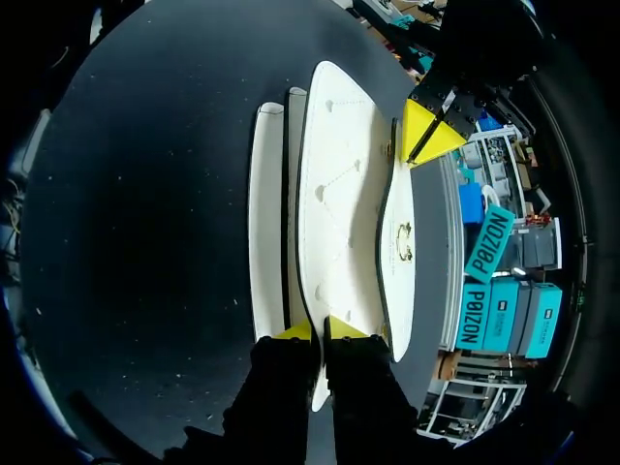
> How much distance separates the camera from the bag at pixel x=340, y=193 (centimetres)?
11.1 centimetres
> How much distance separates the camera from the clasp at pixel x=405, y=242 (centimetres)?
13.5 centimetres
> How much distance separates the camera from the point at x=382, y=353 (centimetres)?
7.1 centimetres
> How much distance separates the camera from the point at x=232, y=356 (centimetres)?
10.5 centimetres
